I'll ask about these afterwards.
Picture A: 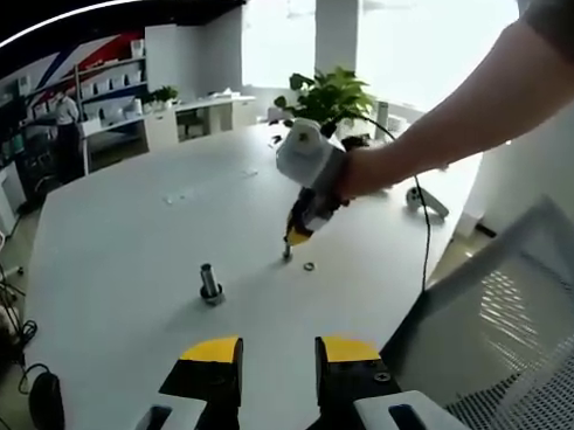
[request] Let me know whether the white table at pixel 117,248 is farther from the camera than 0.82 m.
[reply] nope
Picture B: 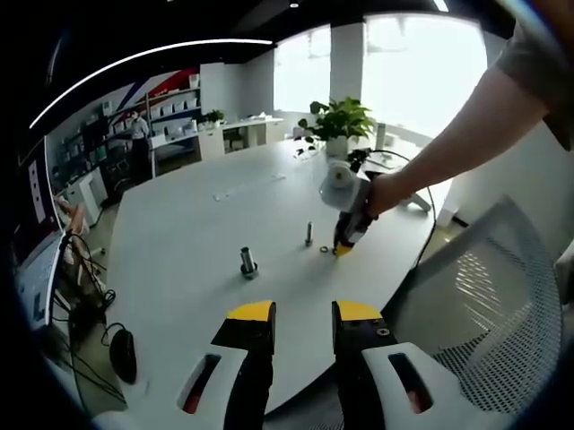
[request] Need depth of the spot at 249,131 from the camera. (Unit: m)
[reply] 3.364 m
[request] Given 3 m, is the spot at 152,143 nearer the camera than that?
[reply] yep
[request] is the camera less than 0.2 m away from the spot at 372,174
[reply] nope
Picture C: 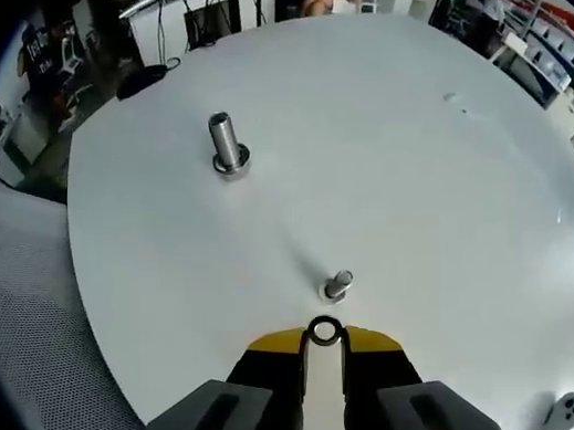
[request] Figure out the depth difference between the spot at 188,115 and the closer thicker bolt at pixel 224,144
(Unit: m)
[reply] 0.087 m
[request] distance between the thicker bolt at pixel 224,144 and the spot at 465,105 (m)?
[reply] 0.393 m
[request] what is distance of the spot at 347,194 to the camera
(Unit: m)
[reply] 0.204 m
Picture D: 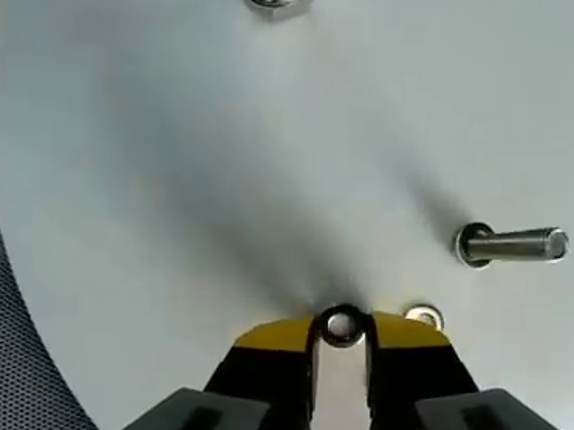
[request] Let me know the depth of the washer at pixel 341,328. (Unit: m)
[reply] 0.120 m
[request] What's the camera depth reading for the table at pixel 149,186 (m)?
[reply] 0.138 m
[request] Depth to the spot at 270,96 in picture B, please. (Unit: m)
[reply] 3.907 m
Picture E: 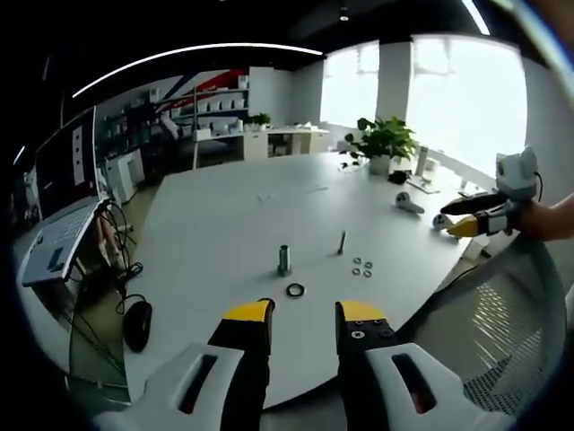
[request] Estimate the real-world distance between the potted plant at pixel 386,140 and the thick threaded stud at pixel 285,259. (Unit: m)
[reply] 0.849 m
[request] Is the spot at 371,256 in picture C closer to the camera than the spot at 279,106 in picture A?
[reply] yep
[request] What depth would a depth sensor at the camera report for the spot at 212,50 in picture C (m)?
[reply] 0.366 m
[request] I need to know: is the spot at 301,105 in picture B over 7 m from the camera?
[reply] nope
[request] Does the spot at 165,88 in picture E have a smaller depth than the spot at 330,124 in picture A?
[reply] nope
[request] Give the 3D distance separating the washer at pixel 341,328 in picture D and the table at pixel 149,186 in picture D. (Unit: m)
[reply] 0.100 m
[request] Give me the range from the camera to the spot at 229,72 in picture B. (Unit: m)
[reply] 3.998 m
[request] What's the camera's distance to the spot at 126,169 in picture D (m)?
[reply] 0.140 m
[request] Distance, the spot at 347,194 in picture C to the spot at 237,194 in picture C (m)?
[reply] 0.099 m
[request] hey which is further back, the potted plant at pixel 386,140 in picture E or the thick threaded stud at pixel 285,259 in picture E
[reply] the potted plant
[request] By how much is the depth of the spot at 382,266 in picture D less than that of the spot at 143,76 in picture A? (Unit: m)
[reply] 3.872 m
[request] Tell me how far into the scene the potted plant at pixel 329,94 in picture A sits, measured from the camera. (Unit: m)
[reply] 0.895 m
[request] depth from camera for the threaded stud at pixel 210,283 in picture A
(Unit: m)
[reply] 0.317 m
